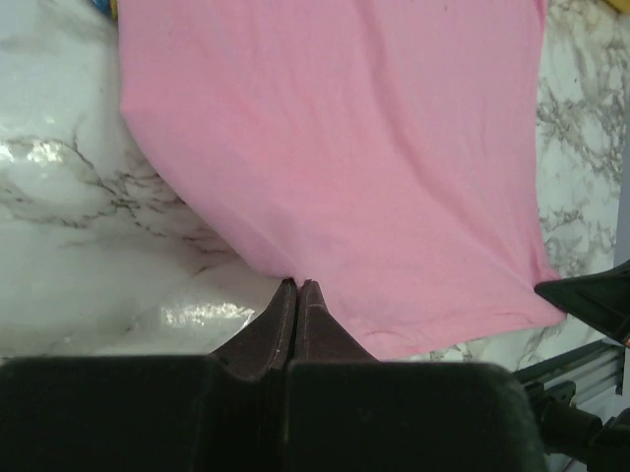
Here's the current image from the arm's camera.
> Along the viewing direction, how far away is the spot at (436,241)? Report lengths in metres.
About 0.347 m
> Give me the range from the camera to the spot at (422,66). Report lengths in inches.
About 13.2 in
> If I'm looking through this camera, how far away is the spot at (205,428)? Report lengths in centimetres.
About 3.7 cm
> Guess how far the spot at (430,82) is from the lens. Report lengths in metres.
About 0.343 m
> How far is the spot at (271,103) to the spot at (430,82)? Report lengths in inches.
About 6.6 in
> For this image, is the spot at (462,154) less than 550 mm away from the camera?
Yes
